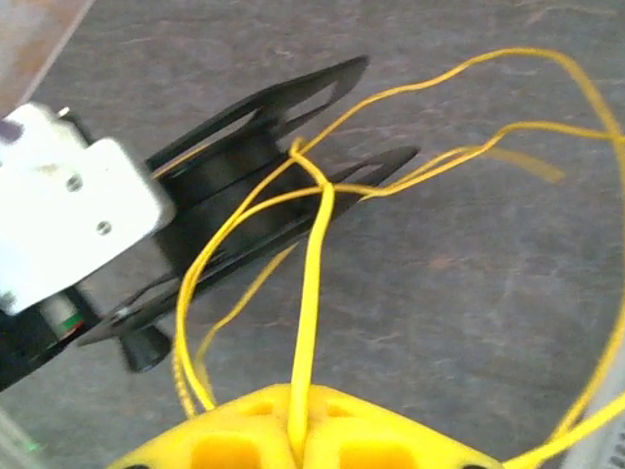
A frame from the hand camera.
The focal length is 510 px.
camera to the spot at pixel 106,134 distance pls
About 58.1 centimetres
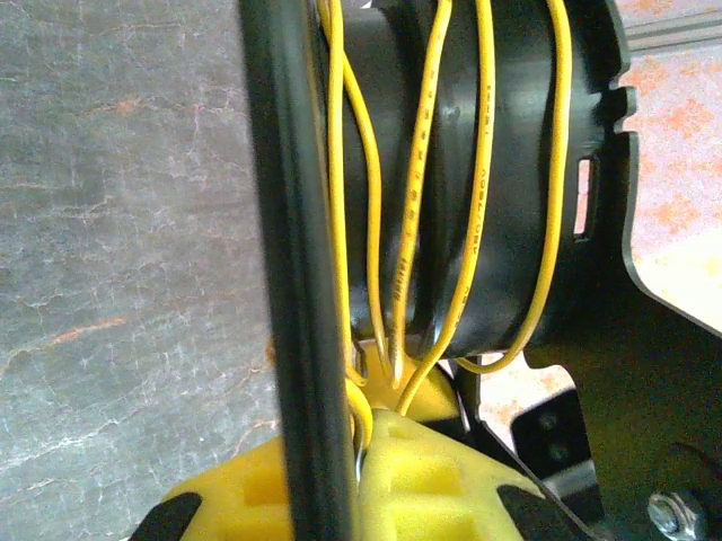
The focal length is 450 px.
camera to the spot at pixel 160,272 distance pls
About 37.8 centimetres
